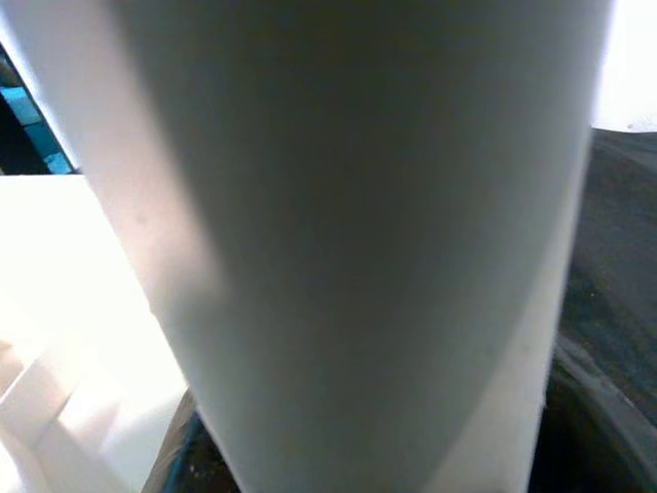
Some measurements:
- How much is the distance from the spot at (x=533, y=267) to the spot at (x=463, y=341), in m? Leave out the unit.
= 0.017
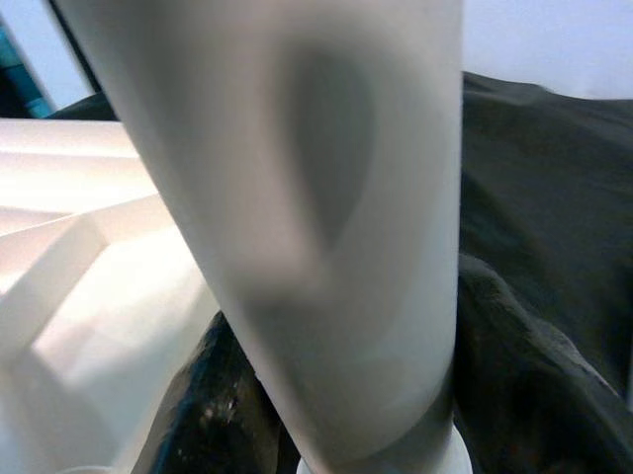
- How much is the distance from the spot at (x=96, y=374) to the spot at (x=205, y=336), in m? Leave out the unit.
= 0.181
